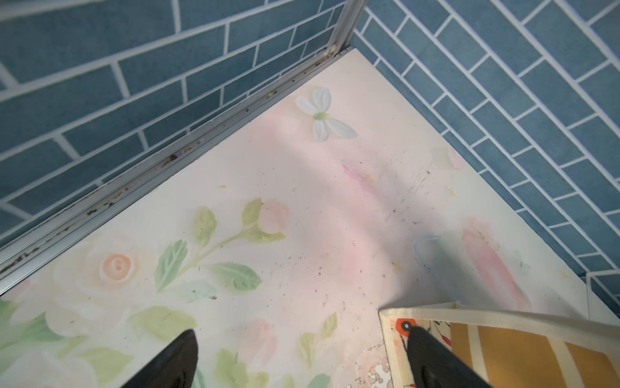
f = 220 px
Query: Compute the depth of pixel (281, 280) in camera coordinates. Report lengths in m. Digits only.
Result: 0.254
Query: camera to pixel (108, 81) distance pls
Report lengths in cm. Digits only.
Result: 19.5
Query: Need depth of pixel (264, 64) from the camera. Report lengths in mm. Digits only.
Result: 367
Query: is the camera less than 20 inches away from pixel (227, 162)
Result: yes
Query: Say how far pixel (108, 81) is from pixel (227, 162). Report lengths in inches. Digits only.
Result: 4.9
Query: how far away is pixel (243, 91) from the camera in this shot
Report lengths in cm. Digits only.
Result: 37.2
